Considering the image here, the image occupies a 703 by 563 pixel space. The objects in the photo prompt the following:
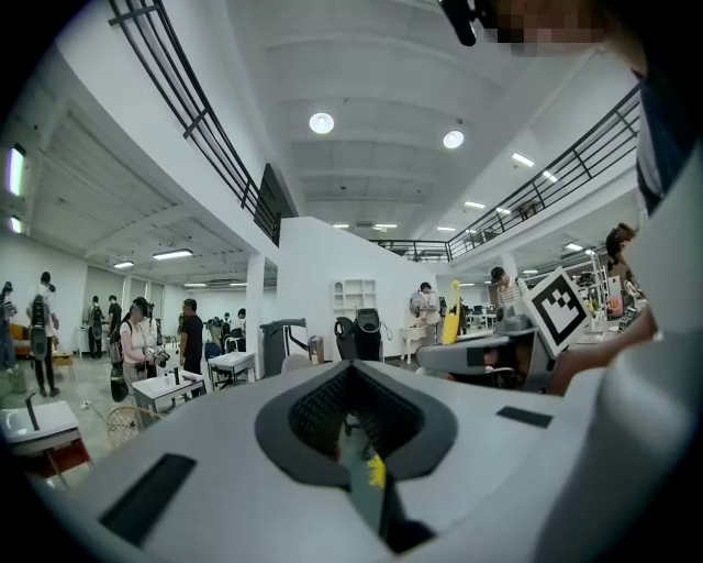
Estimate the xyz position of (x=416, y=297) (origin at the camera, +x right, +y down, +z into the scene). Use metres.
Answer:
(1.586, 0.403, 3.729)

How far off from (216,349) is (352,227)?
293.90 inches

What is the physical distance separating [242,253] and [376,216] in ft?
21.465

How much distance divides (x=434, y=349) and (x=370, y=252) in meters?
3.945

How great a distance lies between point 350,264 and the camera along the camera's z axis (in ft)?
12.806

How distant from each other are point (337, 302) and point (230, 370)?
7.834 feet

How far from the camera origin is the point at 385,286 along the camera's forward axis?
3.838 m

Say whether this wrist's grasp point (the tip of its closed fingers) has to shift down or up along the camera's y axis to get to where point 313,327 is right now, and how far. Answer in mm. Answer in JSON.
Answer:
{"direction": "down", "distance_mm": 987}

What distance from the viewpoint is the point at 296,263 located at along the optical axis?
3891 millimetres

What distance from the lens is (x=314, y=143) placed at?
425.7 centimetres

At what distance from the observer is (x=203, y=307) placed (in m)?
4.798

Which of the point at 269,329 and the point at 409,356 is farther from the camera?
the point at 409,356

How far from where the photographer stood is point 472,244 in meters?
4.703

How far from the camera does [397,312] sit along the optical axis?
373.6cm

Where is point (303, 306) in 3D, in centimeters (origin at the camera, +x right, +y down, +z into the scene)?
(-104.7, 58.9, 365.7)

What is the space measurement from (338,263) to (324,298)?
0.899 metres

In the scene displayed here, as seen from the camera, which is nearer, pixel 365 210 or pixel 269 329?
pixel 269 329

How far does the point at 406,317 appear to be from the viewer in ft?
12.181

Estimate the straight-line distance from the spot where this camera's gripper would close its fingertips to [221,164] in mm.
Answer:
3109

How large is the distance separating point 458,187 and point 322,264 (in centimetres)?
592.6

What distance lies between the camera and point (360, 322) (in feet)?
7.725

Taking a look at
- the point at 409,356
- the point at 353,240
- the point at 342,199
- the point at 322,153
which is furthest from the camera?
the point at 342,199

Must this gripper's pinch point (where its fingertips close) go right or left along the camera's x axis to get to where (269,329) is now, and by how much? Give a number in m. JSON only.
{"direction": "left", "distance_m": 1.211}

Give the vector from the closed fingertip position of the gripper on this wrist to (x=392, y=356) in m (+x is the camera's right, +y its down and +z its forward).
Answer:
(0.973, 1.694, 3.400)

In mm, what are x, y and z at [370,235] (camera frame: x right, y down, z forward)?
(1143, -2432, 8770)

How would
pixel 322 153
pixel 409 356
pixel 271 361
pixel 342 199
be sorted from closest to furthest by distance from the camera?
pixel 271 361, pixel 409 356, pixel 322 153, pixel 342 199
